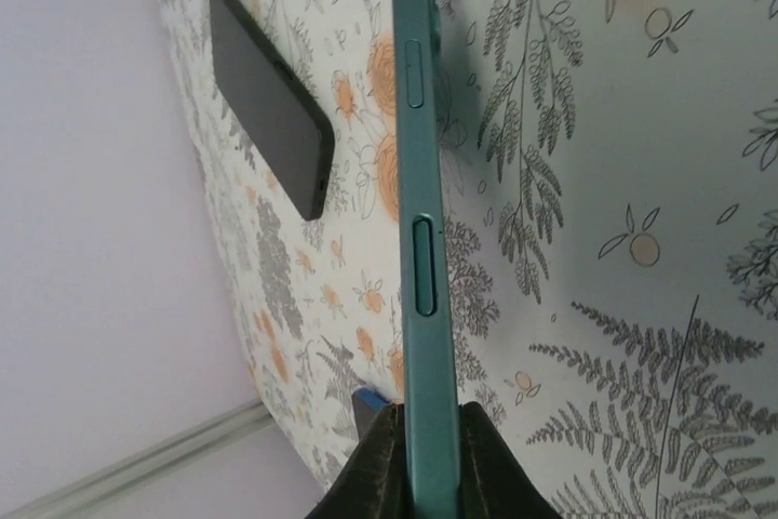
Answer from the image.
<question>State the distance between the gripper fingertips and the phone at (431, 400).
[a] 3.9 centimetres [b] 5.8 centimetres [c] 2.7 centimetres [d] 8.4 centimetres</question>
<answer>[c] 2.7 centimetres</answer>
